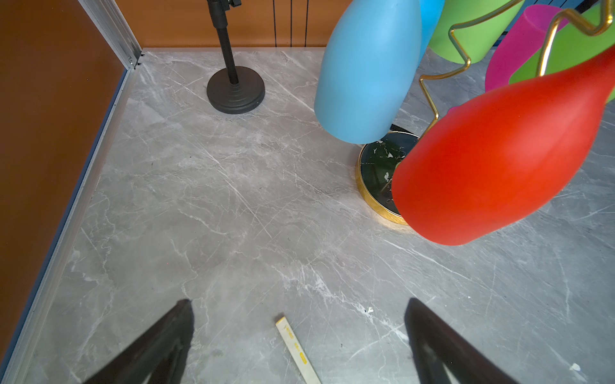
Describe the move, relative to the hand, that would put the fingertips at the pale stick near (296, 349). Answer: 0.5 centimeters to the left; 17.8 centimeters down; 8.1 centimeters forward
